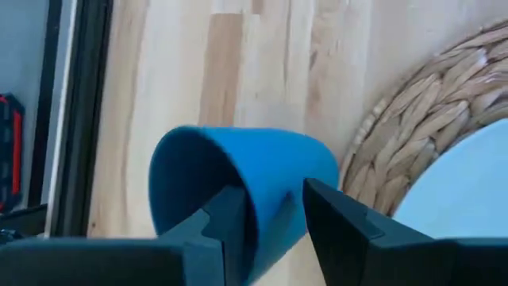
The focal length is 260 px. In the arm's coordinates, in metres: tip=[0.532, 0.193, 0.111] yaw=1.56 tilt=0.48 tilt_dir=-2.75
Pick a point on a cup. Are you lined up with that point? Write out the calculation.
Cup: pixel (274, 171)
Spot straight below the gripper: (279, 190)
Gap right in the image ≈ -0.002 m
Gap up in the image ≈ 0.008 m
Image right, in the arm's axes = (cos(yaw), sin(yaw)) = (cos(1.56), sin(1.56)) = (0.011, 1.000)
Image up, in the arm's axes = (-sin(yaw), cos(yaw)) = (-1.000, 0.011)
Move = gap right × image right + gap up × image up = -0.002 × (0.011, 1.000) + 0.008 × (-1.000, 0.011) = (-0.008, -0.002) m
Target = tip + move = (0.532, 0.193) + (-0.008, -0.002) = (0.524, 0.191) m
Length of the move = √((-0.008)² + (-0.002)²) = 0.008 m
Lined up (within 0.02 m)? 0.008 < 0.02, so yes
